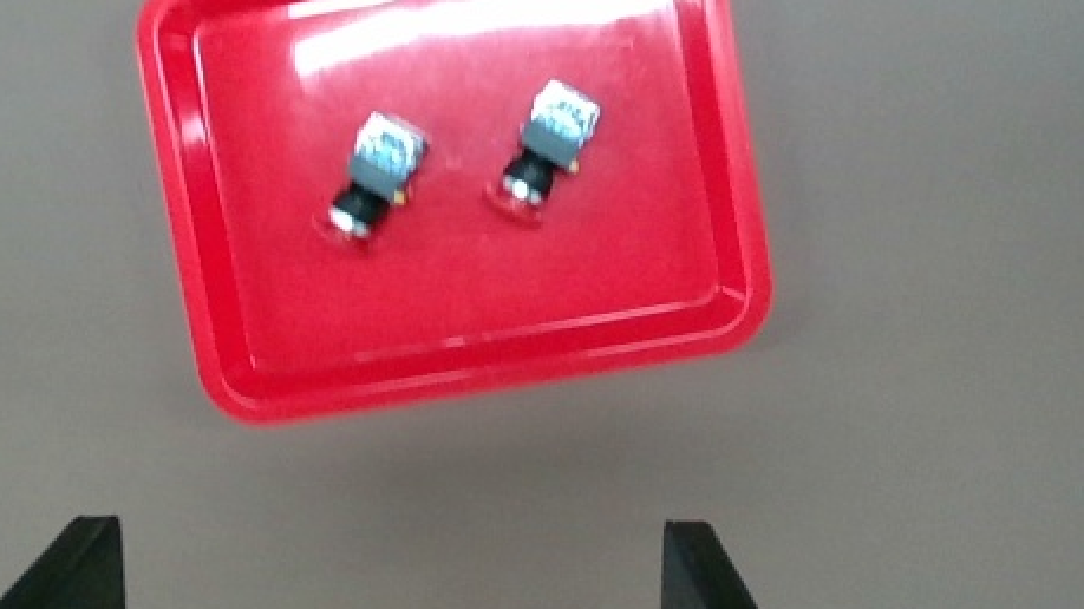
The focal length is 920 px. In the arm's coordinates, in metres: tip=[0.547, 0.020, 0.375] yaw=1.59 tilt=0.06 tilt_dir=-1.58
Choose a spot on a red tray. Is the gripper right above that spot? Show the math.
Red tray: at (438, 29)
Going straight down, the gripper lands at: (479, 242)
Gap right in the image ≈ -0.022 m
Gap up in the image ≈ 0.125 m
Image right, in the arm's axes = (cos(yaw), sin(yaw)) = (cos(1.59), sin(1.59)) = (-0.019, 1.000)
Image up, in the arm's axes = (-sin(yaw), cos(yaw)) = (-1.000, -0.019)
Move = gap right × image right + gap up × image up = -0.022 × (-0.019, 1.000) + 0.125 × (-1.000, -0.019) = (-0.125, -0.024) m
New position = tip + move = (0.547, 0.020) + (-0.125, -0.024) = (0.422, -0.004) m
Distance to move = √((-0.125)² + (-0.024)²) = 0.127 m
Lined up (within 0.02 m)? 0.127 ≥ 0.02, so no
